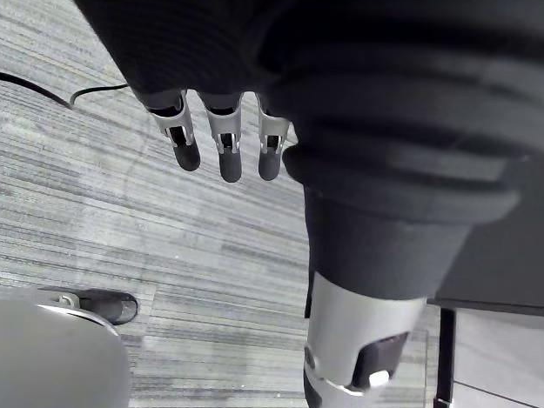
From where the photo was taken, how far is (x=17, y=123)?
53.2 centimetres

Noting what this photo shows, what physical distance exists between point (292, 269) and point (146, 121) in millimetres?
532

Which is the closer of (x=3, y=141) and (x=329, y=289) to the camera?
(x=329, y=289)

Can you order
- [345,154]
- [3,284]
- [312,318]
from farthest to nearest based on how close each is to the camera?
[3,284] → [312,318] → [345,154]

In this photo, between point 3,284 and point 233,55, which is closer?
point 233,55

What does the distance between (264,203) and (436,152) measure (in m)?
0.696

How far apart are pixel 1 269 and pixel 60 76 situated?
40.1 centimetres

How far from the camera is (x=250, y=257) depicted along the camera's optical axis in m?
0.694

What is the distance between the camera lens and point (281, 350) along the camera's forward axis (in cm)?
69.1

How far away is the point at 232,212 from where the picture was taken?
2.274ft

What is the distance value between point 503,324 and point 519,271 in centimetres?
47.9

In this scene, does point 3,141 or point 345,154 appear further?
point 3,141

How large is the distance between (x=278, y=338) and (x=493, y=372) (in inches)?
27.56

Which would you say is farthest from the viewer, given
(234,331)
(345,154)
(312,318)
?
(234,331)

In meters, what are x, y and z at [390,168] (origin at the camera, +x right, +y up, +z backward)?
(0.022, 0.007, -0.048)

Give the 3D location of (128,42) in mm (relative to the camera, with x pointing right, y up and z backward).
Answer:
(-36, 41, -69)

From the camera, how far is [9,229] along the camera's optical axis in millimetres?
500

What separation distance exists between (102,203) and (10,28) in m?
0.401

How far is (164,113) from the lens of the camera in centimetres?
13.4

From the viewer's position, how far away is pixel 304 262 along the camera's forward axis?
76.6 centimetres

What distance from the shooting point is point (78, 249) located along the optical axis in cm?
53.9

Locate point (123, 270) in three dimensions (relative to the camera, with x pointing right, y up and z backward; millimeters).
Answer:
(-314, -141, -564)

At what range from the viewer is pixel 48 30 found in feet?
1.907
